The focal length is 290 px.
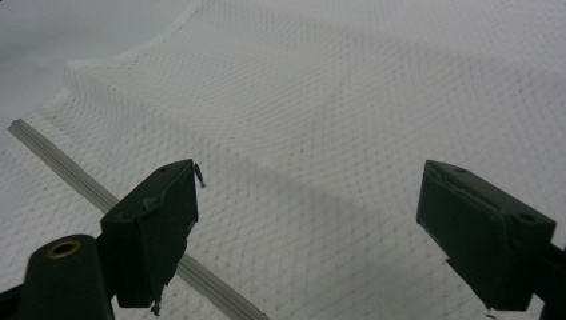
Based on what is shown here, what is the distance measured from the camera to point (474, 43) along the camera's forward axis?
23.4 centimetres

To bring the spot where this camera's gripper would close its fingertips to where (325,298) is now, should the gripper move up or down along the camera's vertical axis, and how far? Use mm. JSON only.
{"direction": "down", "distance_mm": 59}

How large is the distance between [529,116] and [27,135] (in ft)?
1.180

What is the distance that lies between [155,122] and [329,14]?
189 mm

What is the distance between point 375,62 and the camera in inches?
9.12

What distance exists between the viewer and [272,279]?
5.71 inches

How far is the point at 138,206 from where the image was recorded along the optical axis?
6.9 cm

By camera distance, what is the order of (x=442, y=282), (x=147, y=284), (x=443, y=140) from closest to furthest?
(x=147, y=284)
(x=442, y=282)
(x=443, y=140)

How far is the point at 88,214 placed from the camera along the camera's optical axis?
17.8cm

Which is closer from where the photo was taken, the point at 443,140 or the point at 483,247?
the point at 483,247

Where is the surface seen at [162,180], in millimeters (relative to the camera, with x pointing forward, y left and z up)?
(82, 34, -6)

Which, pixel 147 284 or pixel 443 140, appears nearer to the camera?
pixel 147 284

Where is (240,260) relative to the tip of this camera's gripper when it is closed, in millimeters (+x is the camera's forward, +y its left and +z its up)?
(40, 31, -46)

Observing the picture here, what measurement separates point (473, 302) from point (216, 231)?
13.1cm

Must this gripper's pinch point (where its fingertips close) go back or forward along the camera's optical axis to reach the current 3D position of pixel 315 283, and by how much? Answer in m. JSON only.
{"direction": "forward", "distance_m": 0.030}

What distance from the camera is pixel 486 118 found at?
0.628 ft

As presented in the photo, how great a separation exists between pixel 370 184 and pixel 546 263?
0.361 ft

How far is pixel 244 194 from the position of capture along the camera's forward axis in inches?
6.88

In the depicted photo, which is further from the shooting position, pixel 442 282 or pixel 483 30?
pixel 483 30

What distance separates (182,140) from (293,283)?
4.80 inches

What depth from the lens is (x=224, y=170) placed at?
0.185 metres

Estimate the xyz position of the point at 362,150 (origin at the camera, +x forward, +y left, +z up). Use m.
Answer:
(0.186, -0.051, 0.006)

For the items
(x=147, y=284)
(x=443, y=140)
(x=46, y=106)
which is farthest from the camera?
(x=46, y=106)

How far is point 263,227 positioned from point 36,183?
161 millimetres

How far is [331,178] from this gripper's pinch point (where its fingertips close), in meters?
0.066

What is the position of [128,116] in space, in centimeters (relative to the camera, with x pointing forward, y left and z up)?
(22.0, 11.7, 3.3)

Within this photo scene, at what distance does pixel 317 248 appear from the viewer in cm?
15.3
